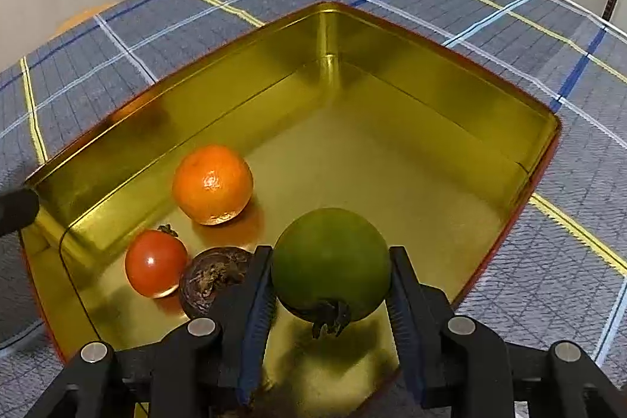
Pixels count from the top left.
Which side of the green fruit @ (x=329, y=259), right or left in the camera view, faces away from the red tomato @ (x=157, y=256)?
Right
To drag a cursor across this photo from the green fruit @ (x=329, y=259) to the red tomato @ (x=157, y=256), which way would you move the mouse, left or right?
Left
